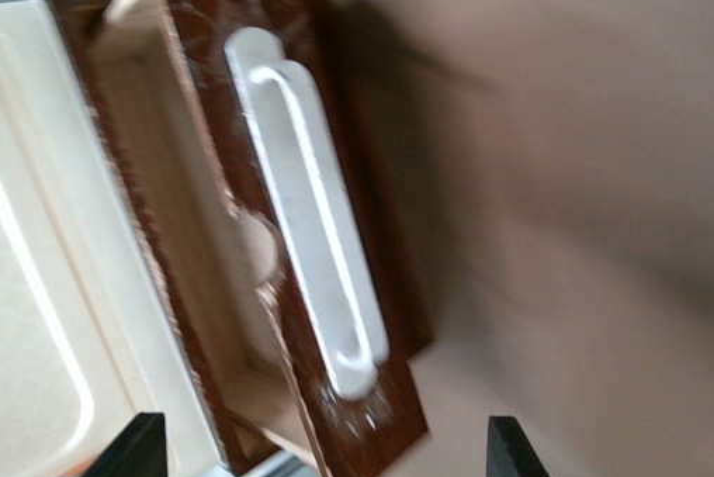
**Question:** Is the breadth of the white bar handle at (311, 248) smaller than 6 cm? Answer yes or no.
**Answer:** yes

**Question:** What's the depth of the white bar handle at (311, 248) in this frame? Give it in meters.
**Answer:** 0.291 m

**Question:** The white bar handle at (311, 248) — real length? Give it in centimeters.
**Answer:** 21.5 cm

